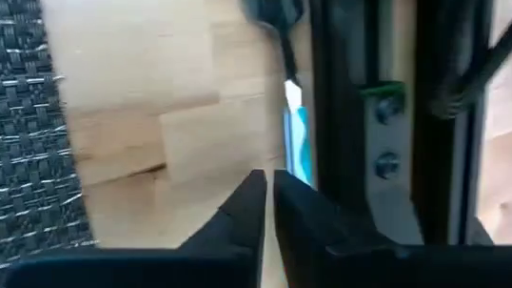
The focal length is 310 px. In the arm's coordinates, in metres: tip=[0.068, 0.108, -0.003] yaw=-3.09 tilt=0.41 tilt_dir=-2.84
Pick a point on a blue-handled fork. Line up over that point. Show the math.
Blue-handled fork: at (289, 105)
Where the gripper would land: (265, 176)
Error right in the picture ~ 0.009 m
Error up in the picture ~ 0.027 m
Picture right, in the arm's axes = (cos(yaw), sin(yaw)) = (cos(-3.09), sin(-3.09)) = (-0.999, -0.052)
Picture up, in the arm's axes = (-sin(yaw), cos(yaw)) = (0.052, -0.999)
Move = error right * picture right + error up * picture up = 0.009 * (-0.999, -0.052) + 0.027 * (0.052, -0.999) = (-0.008, -0.027) m
Target = tip + move = (0.068, 0.108) + (-0.008, -0.027) = (0.060, 0.081) m
Distance to move = sqrt((-0.008)**2 + (-0.027)**2) = 0.028 m
Lined up already (within 0.02 m)? 0.028 >= 0.02, so no
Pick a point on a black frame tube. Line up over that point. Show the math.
Black frame tube: at (344, 75)
Where the gripper would land: (265, 176)
Error right in the picture ~ 0.020 m
Error up in the picture ~ 0.038 m
Picture right, in the arm's axes = (cos(yaw), sin(yaw)) = (cos(-3.09), sin(-3.09)) = (-0.999, -0.052)
Picture up, in the arm's axes = (-sin(yaw), cos(yaw)) = (0.052, -0.999)
Move = error right * picture right + error up * picture up = 0.020 * (-0.999, -0.052) + 0.038 * (0.052, -0.999) = (-0.018, -0.039) m
Target = tip + move = (0.068, 0.108) + (-0.018, -0.039) = (0.050, 0.069) m
Distance to move = sqrt((-0.018)**2 + (-0.039)**2) = 0.043 m
Lined up already (within 0.02 m)? 0.043 >= 0.02, so no
